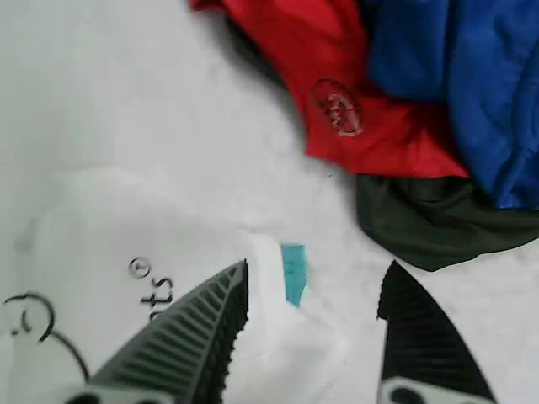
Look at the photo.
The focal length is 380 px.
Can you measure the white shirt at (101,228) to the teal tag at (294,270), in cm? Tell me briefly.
That's roughly 14.2 centimetres.
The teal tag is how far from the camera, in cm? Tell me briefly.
The depth is 23.8 centimetres.
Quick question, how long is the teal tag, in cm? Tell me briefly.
It's 4.0 centimetres long.
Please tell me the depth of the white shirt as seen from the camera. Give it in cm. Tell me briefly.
27.2 centimetres, roughly.
